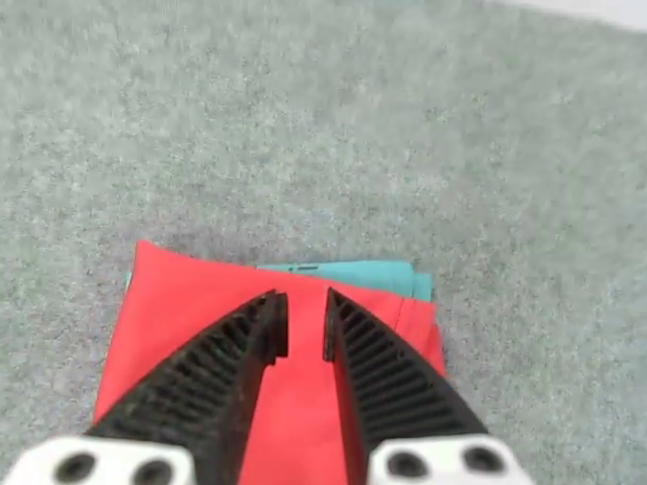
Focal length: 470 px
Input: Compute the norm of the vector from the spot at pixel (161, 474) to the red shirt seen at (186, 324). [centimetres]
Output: 16.6 centimetres
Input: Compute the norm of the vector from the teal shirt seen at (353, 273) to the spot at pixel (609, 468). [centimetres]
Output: 21.2 centimetres
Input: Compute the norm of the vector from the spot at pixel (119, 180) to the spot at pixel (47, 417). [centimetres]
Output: 13.2 centimetres
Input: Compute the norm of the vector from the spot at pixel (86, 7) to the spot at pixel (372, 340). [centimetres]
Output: 28.7 centimetres
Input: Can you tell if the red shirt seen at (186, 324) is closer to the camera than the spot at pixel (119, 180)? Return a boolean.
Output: true
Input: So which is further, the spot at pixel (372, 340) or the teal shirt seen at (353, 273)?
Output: the teal shirt seen at (353, 273)
